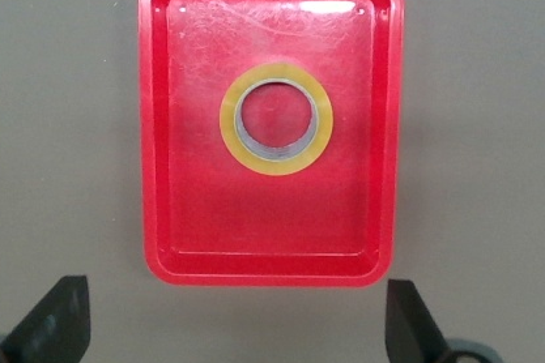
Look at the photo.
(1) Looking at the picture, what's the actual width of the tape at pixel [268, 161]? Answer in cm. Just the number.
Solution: 11.1
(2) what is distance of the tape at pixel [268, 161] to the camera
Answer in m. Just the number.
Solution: 0.501
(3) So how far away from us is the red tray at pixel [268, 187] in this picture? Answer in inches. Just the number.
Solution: 21.9
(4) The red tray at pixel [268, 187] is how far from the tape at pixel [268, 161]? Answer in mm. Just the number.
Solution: 65
